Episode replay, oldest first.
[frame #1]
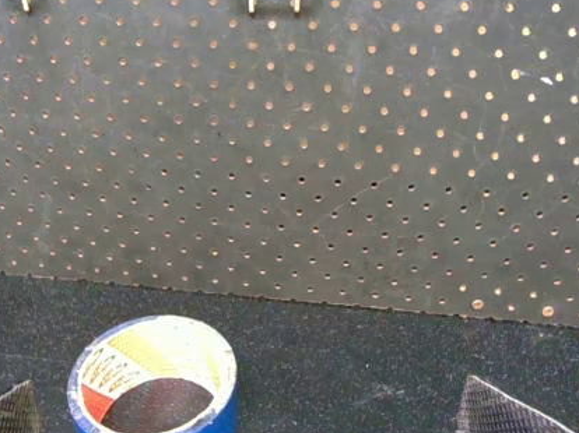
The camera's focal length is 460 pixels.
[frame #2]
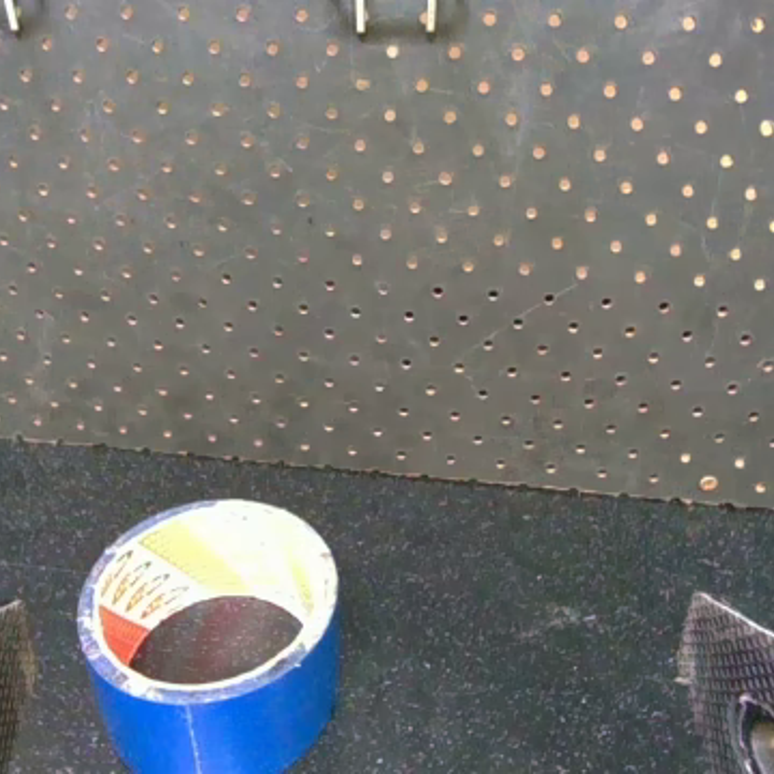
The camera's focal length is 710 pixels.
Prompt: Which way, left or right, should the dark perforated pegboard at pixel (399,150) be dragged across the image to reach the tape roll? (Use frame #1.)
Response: Left

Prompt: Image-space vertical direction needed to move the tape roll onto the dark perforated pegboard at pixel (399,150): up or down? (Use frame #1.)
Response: Up

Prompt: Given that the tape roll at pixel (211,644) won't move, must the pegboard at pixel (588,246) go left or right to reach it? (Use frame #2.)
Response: Left

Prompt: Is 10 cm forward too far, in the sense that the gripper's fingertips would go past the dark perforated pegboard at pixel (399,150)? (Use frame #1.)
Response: No

